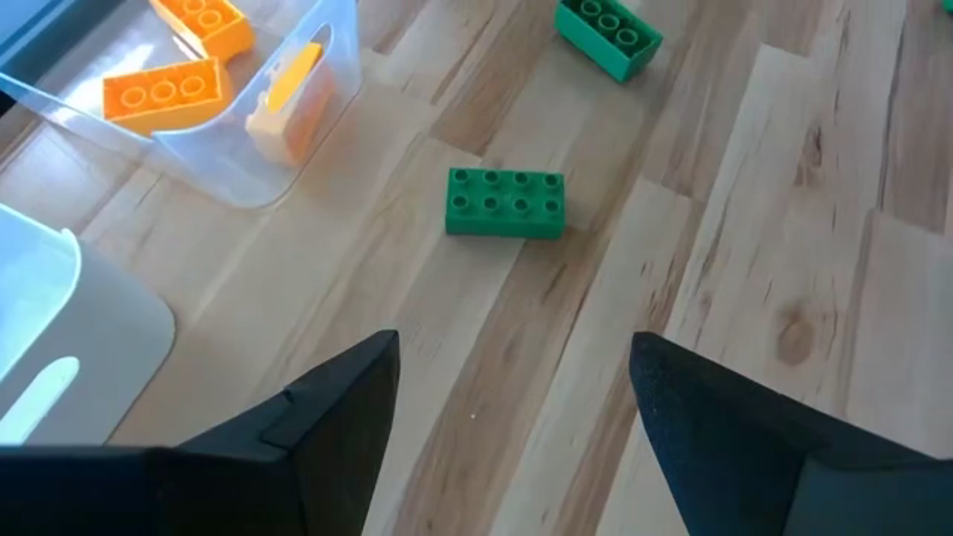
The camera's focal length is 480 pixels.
**Assuming the camera doesn't move, which way should the orange block near [170, 97] be pushed sideways so it sits in the horizontal centre of the image?**
right

**To put the orange block near [170, 97] where the green block near [504, 203] is, should it go right or left in the photo?**
right

**Does the green block near [504, 203] have a width above 6.6 cm? Answer yes or no.**
no

